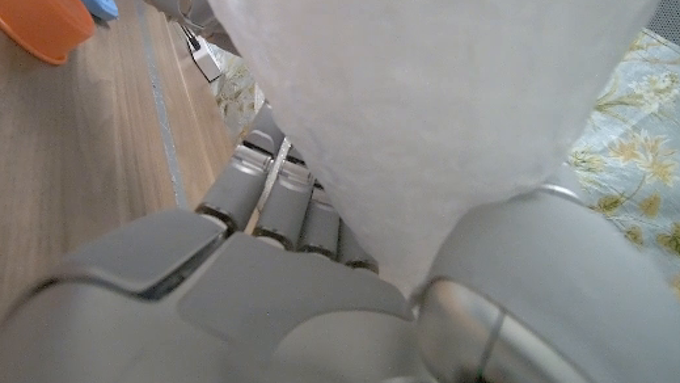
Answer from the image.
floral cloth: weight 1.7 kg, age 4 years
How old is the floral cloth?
I can't tell the floral cloth's age from the photo.
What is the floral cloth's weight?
The floral cloth weighs 1.7 kg.
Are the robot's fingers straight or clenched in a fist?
Mostly straight
From the camera's point of view, how much farther is the orange cup near column 34, row 13 than the spot near column 439, row 85?
14.6 cm
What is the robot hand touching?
A large whitish object
